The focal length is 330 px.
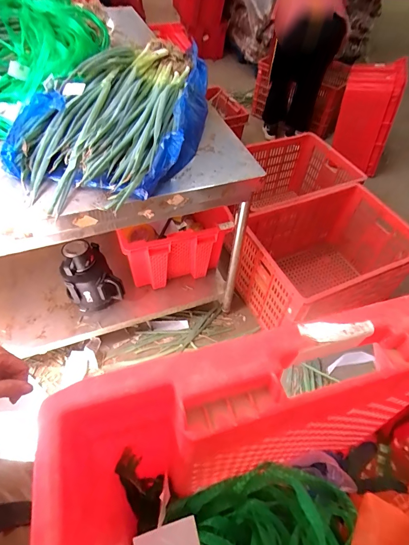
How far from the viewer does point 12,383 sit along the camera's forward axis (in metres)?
0.405

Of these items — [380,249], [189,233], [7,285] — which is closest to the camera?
[189,233]

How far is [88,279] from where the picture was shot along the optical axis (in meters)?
1.243

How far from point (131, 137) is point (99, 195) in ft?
0.729

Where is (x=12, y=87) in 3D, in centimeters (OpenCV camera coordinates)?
(-58.8, -56.7, 101.3)

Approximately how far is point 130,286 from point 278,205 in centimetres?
79.8

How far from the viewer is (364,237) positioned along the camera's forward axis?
1.832 metres

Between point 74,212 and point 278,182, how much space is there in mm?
1810

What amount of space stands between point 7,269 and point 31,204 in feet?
2.857

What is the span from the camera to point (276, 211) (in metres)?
1.592

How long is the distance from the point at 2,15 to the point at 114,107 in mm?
496

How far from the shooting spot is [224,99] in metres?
2.585

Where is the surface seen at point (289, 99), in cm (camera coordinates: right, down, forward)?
(66.1, -135.2, 258.2)

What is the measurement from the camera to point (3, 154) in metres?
0.806

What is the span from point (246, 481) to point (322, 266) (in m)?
1.948

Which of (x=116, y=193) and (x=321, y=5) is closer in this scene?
(x=116, y=193)

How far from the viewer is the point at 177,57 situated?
120.9cm

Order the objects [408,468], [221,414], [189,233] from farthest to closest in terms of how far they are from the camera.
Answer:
[189,233]
[408,468]
[221,414]

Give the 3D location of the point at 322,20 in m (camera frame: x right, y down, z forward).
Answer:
(0.657, -1.406, 1.846)

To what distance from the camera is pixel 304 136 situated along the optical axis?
2.092 metres

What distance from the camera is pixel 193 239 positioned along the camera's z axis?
1310 mm

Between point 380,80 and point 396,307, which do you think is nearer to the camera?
point 396,307

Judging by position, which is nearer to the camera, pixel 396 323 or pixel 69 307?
pixel 396 323
